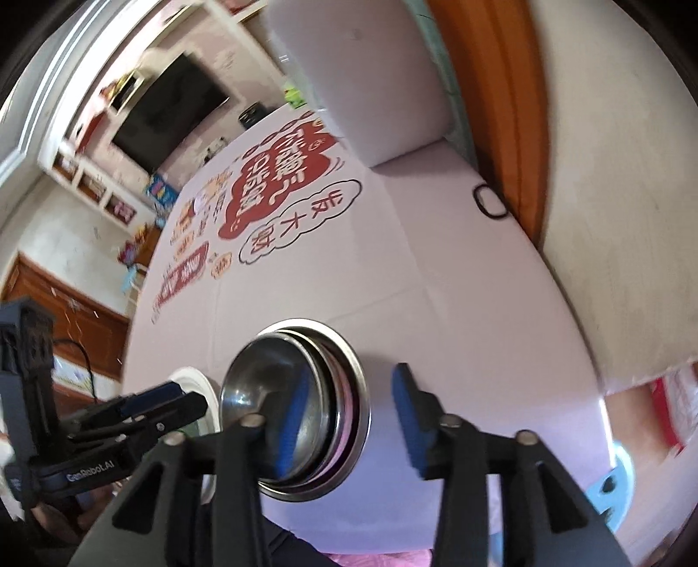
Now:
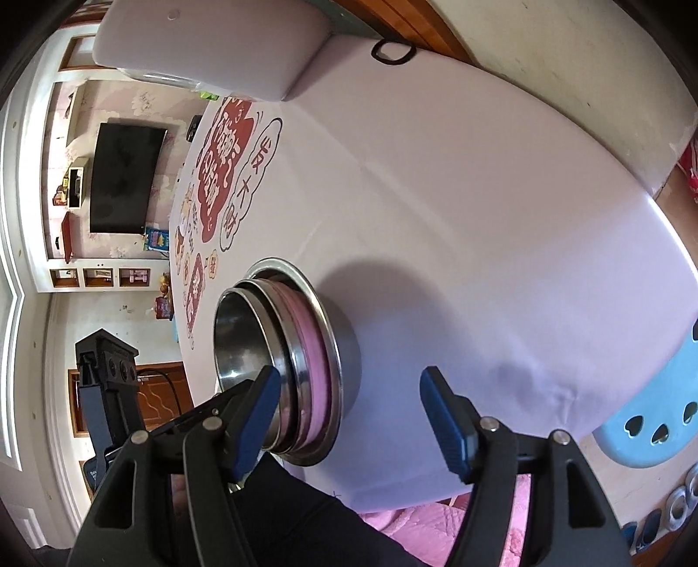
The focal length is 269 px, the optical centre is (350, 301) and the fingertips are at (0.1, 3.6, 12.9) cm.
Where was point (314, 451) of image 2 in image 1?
[315, 488]
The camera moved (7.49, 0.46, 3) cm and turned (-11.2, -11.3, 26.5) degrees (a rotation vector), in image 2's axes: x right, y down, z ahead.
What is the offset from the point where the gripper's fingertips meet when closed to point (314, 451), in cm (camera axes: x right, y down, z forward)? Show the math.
Same point in image 1: (315, 488)
Lens distortion: too large to triangulate
Depth ~ 14.2 cm
Right of the camera ~ -2.1 cm
Down from the camera ~ 9.0 cm
From the fingertips = (right, down, depth) - fingertips = (-2.1, 9.0, 14.2) - (0.1, 3.6, 12.9) = (-2.2, 5.4, 1.3) cm
Would the fingertips close on that exact spot? no
